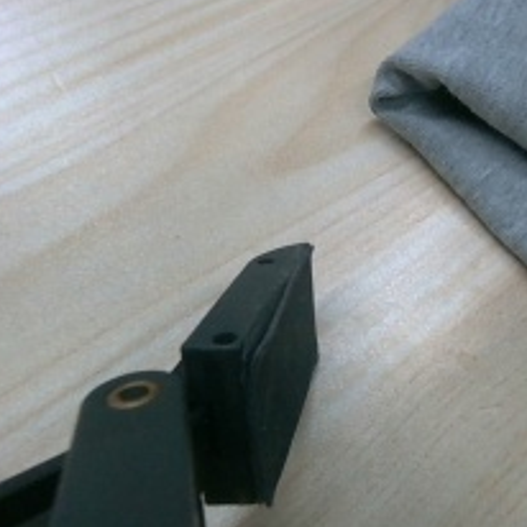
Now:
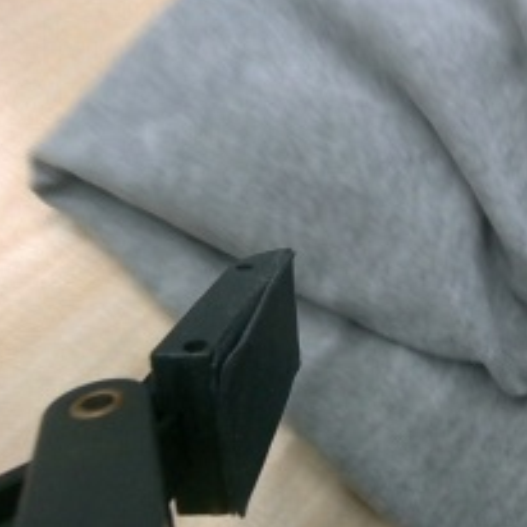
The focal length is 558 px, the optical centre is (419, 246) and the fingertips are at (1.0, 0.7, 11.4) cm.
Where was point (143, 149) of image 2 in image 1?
out of view
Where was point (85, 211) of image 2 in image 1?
[428, 129]
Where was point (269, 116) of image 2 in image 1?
out of view
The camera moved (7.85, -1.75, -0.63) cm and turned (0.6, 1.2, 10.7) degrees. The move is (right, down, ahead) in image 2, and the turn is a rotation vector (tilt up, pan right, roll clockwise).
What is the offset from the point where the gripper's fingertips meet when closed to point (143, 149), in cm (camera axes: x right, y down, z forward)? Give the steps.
In image 1: out of view, so can't triangulate
Depth by eye ≈ 12.9 cm
Right of the camera = (x - centre x) × depth / focal length = (143 - 419) × 12.9 / 558 = -6.4 cm
Down from the camera = (y - centre y) × depth / focal length = (149 - 246) × 12.9 / 558 = -2.2 cm
From the fingertips = (right, down, depth) - fingertips = (-6.4, -2.2, 12.9) - (1.0, 0.7, 11.4) = (-7.4, -2.9, 1.5) cm
Between the fingers? no
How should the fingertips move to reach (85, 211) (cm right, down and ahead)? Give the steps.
In image 1: (428, 129)
Lens distortion: small
With the camera's turn undone = (428, 129) rotated by (-0.6, -1.2, -10.7) degrees = (395, 136)
Shift in x = 395 - 85 = 310 px
Pixels from centre = 395 - 419 = -24 px
Depth = (focal length × move right - pixels from centre × move ahead) / shift = (558 × 7.85 - (-24) × (-0.63)) / 310 = (4380.3 - 15.12) / 310 = 4365.18 / 310 = 14.1 cm
Right of the camera = (x - centre x) × depth / focal length = (85 - 419) × 14.1 / 558 = -8.4 cm
Down from the camera = (y - centre y) × depth / focal length = (211 - 246) × 14.1 / 558 = -0.9 cm
From the fingertips = (right, down, depth) - fingertips = (-8.4, -0.9, 14.1) - (1.0, 0.7, 11.4) = (-9.4, -1.6, 2.7) cm
Between the fingers? no
